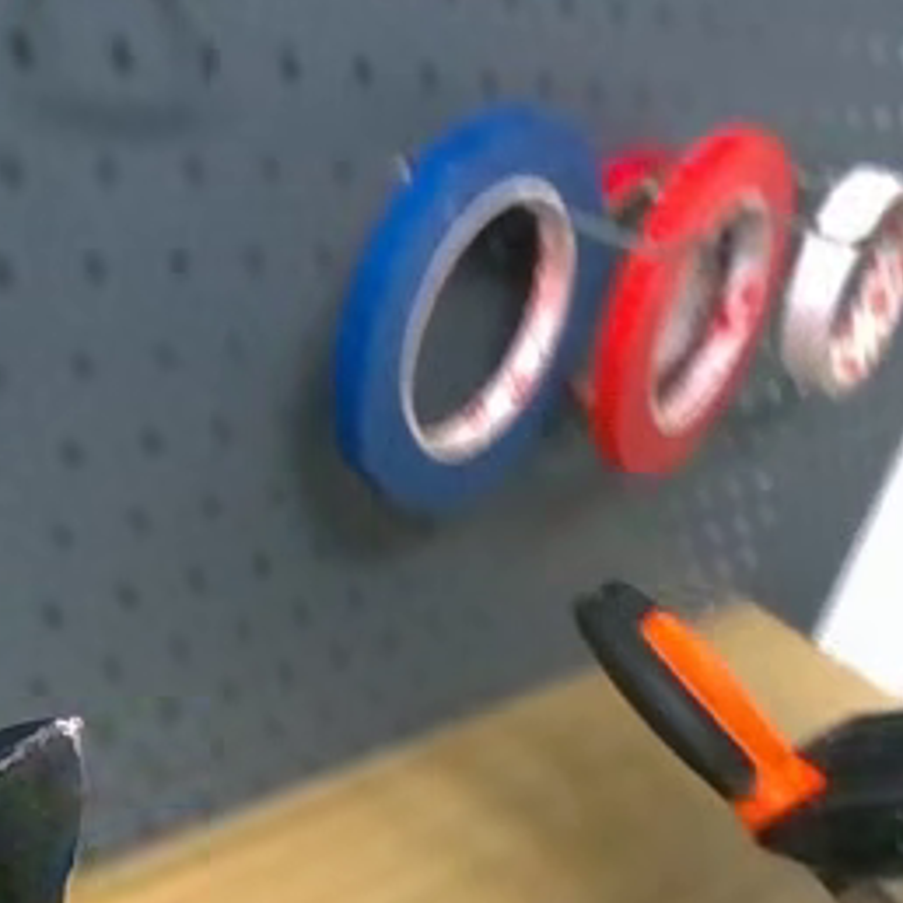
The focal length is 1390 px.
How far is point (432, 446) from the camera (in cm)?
39.7
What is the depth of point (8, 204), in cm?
28.2
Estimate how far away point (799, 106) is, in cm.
47.4
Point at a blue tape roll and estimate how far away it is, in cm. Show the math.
Pixel: (509, 159)
Endpoints: (380, 489), (563, 123)
Size in the image = sqrt((563 - 380)^2 + (489 - 123)^2) = 409 px
Real size: about 11.0 cm
Distance from the camera = focal length * real size / size in the image = 1390 * 11.0 / 409 = 37.4 cm
